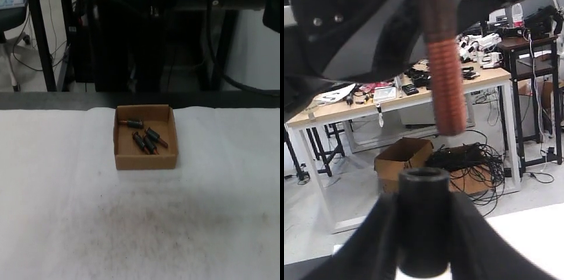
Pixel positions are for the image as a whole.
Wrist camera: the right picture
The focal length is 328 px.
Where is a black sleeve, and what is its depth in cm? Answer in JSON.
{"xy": [424, 219], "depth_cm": 10.6}
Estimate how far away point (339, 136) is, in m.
3.280
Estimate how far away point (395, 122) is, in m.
3.438
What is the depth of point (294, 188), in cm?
260.1
